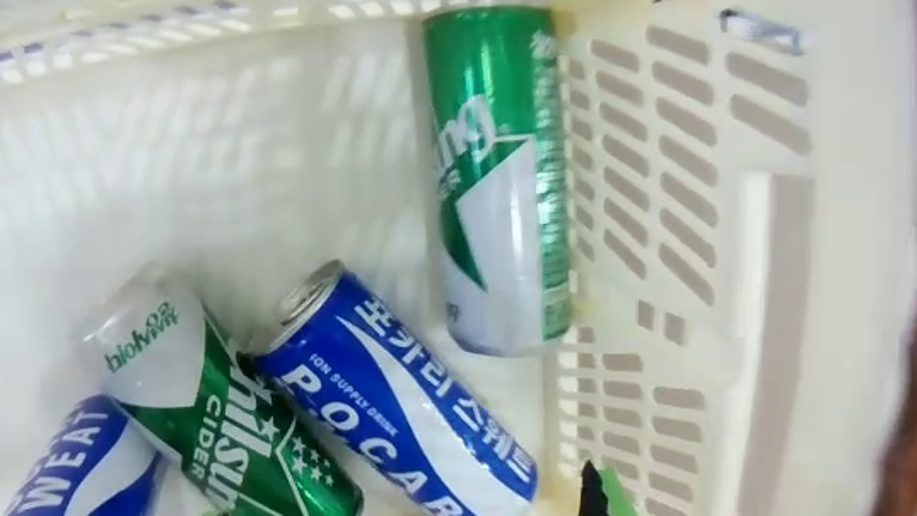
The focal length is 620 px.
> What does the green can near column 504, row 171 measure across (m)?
About 0.049 m, judging by the image.
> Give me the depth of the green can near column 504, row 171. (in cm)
Somewhere near 21.6 cm.
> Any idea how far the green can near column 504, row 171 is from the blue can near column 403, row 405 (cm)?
Somewhere around 9.4 cm.
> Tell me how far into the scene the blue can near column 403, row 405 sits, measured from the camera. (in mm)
Depth: 233 mm.
